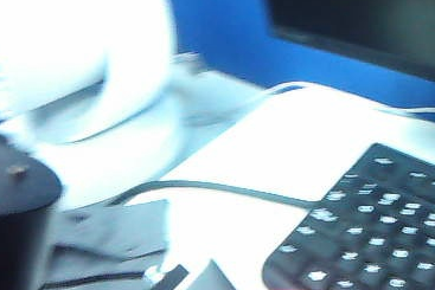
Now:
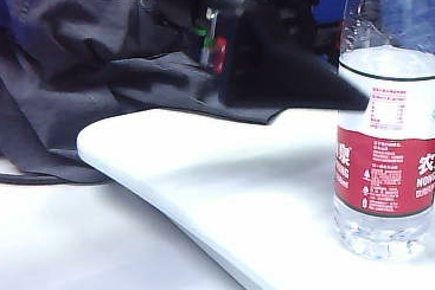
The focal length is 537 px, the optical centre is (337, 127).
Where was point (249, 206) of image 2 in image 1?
out of view
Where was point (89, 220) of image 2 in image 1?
out of view
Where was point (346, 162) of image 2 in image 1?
out of view
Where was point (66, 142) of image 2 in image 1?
out of view
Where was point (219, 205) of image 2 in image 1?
out of view
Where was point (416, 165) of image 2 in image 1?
out of view
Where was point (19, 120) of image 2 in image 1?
out of view
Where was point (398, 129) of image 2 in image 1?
out of view
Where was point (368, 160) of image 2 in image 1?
out of view
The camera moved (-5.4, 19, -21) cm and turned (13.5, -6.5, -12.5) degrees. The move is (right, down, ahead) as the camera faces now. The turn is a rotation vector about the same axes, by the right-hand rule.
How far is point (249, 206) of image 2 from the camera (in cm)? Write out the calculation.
Match in image 1: out of view, so can't triangulate
Estimated depth ≈ 40.6 cm
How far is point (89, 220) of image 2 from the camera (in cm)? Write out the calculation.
Match in image 1: out of view, so can't triangulate
Estimated depth ≈ 47.2 cm
